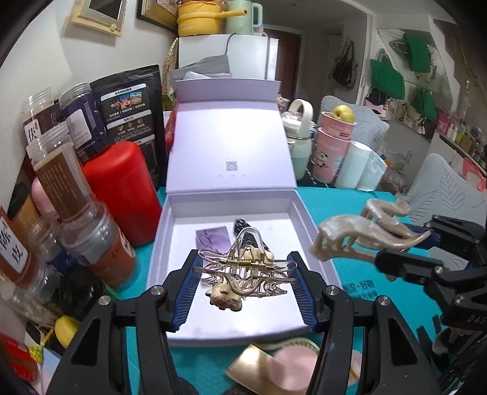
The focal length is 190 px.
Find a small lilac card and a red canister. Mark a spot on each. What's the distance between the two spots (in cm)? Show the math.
Small lilac card: pixel (213, 239), depth ≈ 27.9 cm
Red canister: pixel (117, 176), depth ≈ 20.0 cm
Difference across the image ≈ 14.7 cm
Depth difference = 27.9 - 20.0 = 7.9 cm
Distance = sqrt(difference across the image^2 + depth difference^2) = sqrt(14.7^2 + 7.9^2) = 16.7 cm
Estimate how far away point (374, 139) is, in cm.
47.3
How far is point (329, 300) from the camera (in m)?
0.070
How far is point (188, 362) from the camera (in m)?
0.157
